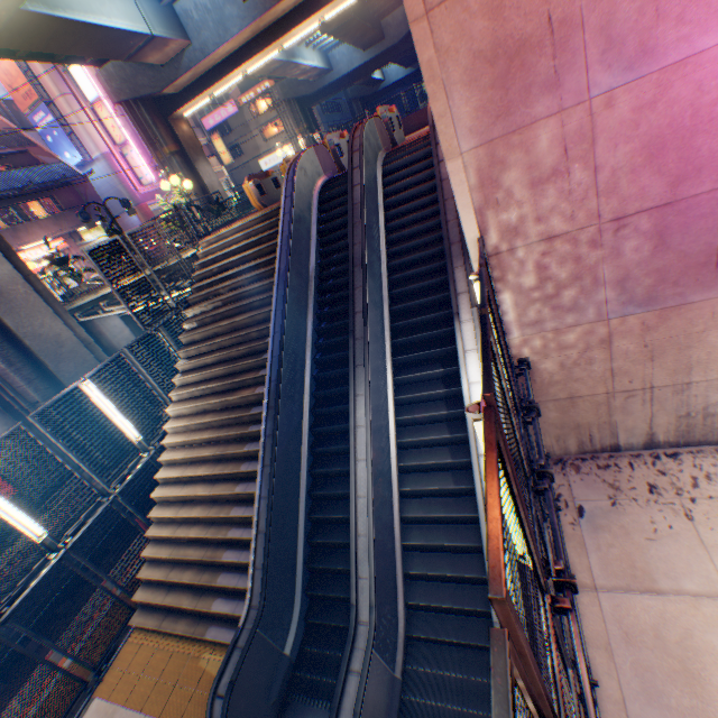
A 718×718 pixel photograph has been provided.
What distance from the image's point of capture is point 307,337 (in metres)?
8.43

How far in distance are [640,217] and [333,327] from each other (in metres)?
5.89

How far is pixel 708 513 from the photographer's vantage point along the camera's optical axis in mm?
5551

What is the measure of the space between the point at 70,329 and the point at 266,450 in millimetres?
12450

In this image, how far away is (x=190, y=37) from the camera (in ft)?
55.9

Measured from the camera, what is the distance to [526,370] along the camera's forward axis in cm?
611

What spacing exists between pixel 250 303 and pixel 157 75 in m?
17.3

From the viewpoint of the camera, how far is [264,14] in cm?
1584

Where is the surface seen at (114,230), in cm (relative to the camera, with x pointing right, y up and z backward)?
(-961, 506, -1413)

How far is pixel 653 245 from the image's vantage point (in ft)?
15.9

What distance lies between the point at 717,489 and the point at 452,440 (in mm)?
4179

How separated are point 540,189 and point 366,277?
3333 mm

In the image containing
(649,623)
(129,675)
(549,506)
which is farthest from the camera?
(129,675)

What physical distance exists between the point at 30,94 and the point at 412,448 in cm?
4163

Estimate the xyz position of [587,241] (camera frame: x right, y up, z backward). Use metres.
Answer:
(3.19, 1.64, -5.02)

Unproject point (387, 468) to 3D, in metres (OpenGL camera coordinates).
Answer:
(0.50, -1.92, -6.31)

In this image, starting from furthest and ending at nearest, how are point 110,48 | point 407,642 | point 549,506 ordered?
point 110,48 > point 407,642 > point 549,506

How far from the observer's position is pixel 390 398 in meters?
6.99

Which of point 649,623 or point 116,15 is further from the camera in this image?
point 116,15

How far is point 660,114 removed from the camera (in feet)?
13.5

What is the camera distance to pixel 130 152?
3203cm

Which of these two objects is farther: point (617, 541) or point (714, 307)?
point (617, 541)

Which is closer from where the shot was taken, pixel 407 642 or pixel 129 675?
pixel 407 642
